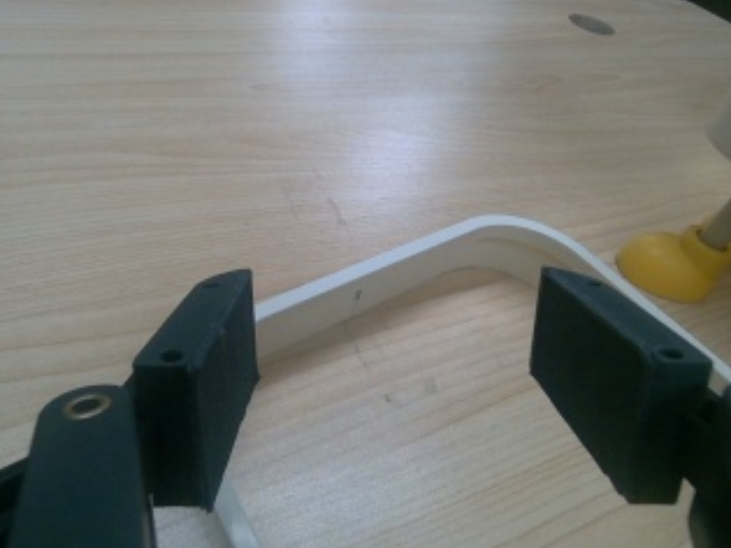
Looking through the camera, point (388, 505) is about 159 mm away.
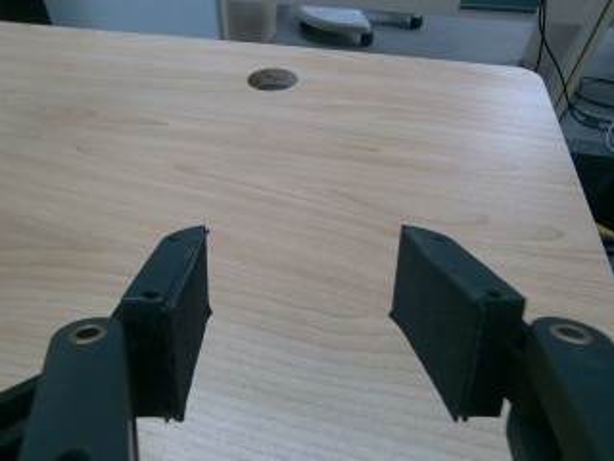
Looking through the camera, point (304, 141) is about 327 mm away.
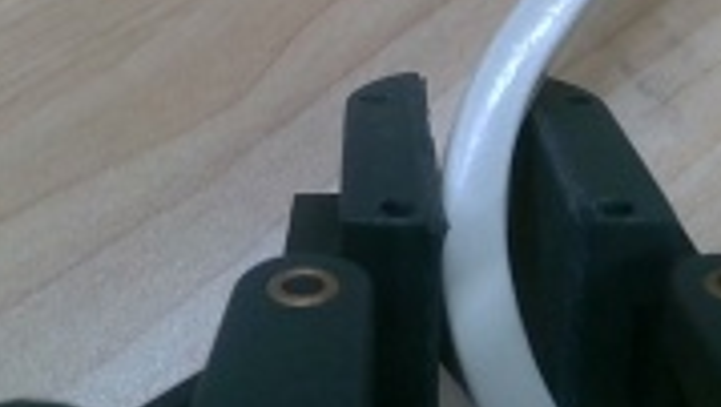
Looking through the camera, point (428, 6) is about 132 mm away.
